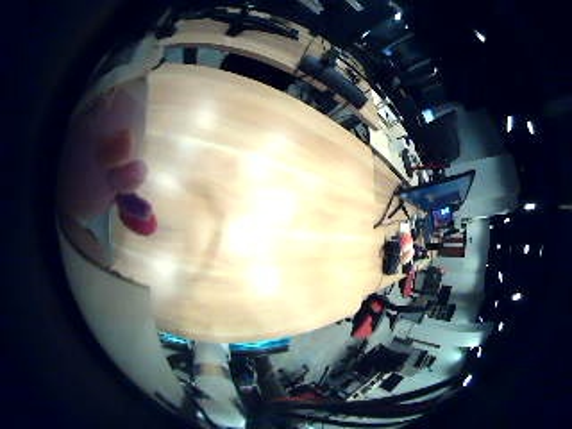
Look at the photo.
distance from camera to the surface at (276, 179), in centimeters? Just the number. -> 32
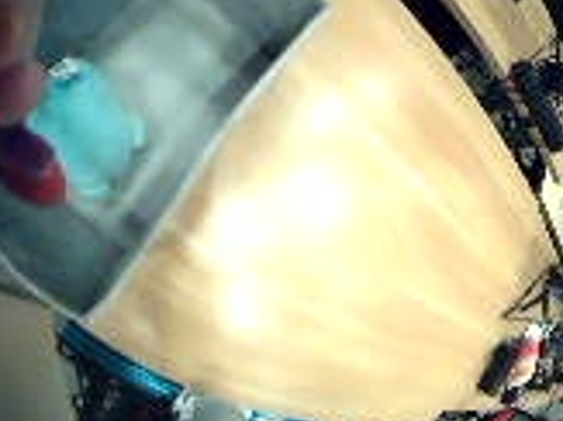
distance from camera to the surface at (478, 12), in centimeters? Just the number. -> 33
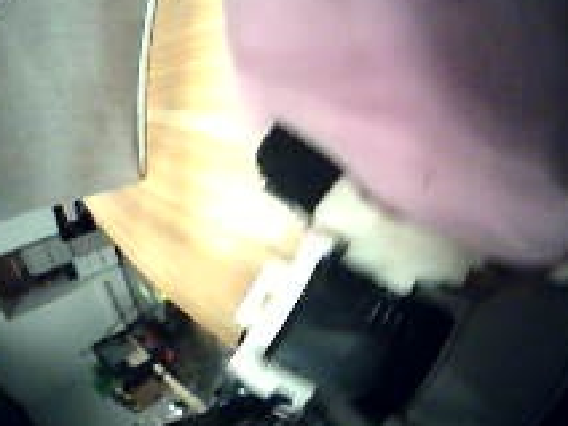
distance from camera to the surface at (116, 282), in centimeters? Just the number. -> 252
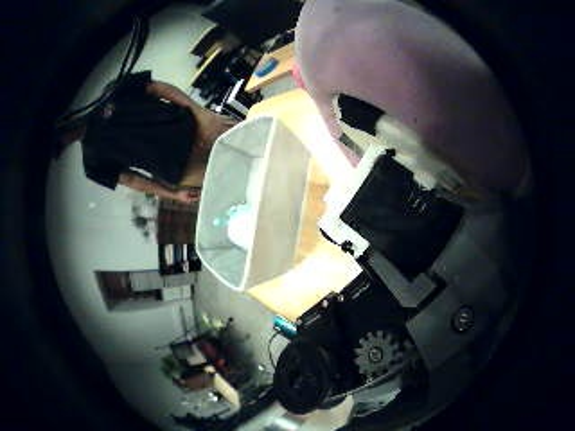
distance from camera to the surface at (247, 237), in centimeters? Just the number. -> 32
